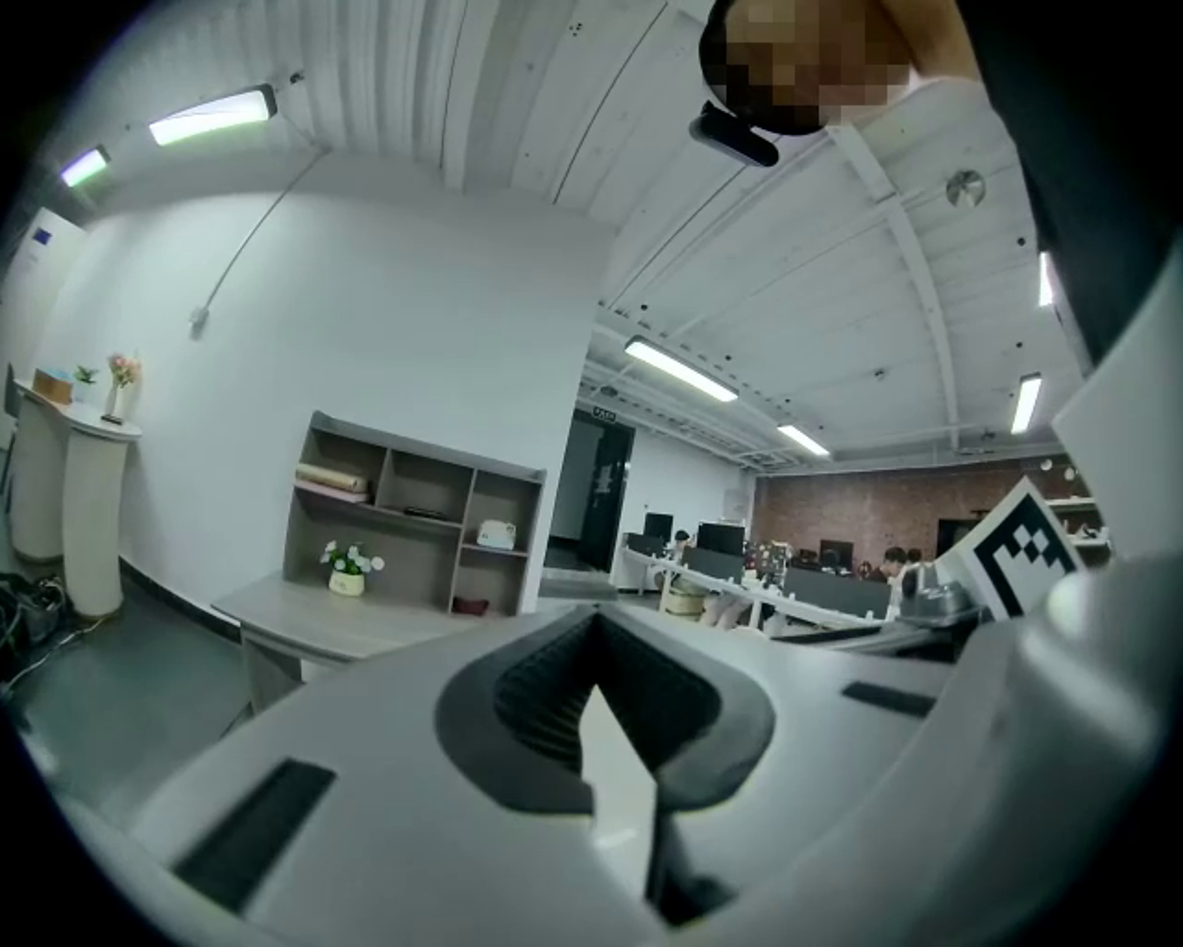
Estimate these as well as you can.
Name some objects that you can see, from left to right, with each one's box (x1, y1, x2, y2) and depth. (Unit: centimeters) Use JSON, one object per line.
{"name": "small potted plant", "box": [320, 540, 384, 597], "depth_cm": 72.4}
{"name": "flower vase", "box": [329, 572, 364, 597], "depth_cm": 71.7}
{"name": "white office desk", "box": [623, 549, 884, 629], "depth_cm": 164.3}
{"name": "fluorescent ceiling light", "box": [625, 338, 738, 401], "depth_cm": 197.2}
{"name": "black computer monitor", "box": [643, 512, 673, 544], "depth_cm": 368.7}
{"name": "black computer monitor", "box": [695, 523, 745, 557], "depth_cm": 257.0}

